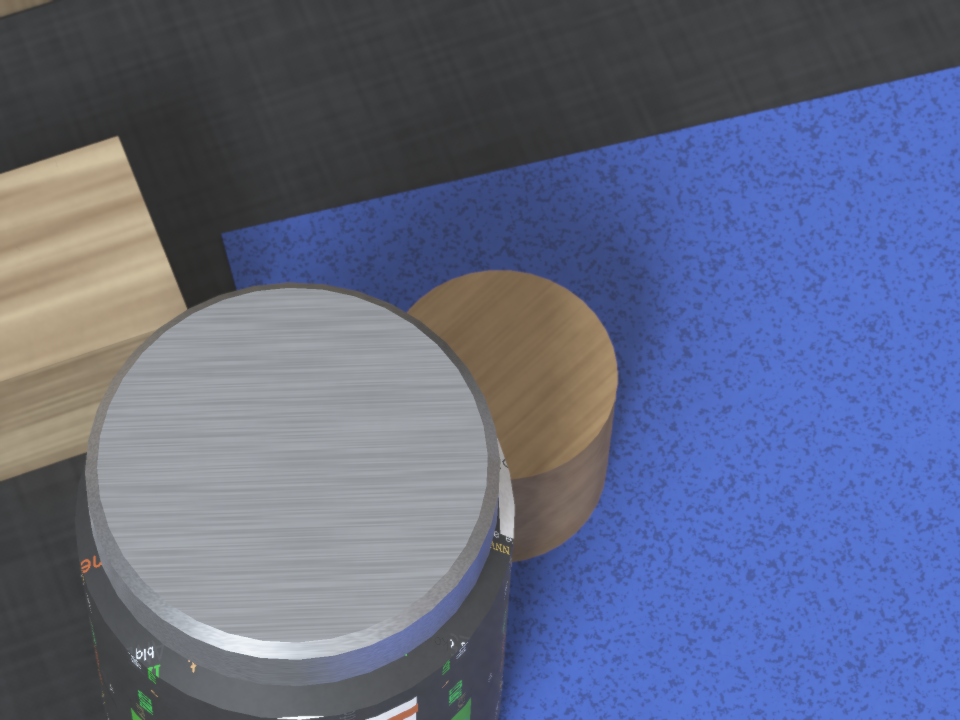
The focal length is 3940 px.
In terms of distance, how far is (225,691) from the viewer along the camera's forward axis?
617 mm

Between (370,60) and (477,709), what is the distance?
15.6 cm

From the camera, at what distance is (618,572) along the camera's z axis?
716 mm

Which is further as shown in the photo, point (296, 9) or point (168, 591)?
point (296, 9)

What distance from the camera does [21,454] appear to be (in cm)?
71.6

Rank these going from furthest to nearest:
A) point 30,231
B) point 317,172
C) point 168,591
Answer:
point 317,172, point 30,231, point 168,591

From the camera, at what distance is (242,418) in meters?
0.618

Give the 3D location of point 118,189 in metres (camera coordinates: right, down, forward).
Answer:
(-0.065, -0.030, 0.705)

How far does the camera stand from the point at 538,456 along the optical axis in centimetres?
68.6

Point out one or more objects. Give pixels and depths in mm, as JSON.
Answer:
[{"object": "jar", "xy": [296, 518], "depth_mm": 611}]

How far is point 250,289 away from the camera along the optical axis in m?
0.630

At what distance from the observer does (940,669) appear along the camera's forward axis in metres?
0.709

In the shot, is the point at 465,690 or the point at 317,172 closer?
the point at 465,690

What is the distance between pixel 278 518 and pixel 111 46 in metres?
0.179

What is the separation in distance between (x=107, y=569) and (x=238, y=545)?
23 millimetres

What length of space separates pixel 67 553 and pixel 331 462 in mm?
115

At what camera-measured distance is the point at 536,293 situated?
700 mm

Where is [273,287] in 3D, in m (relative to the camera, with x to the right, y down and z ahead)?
(-0.033, -0.012, 0.629)
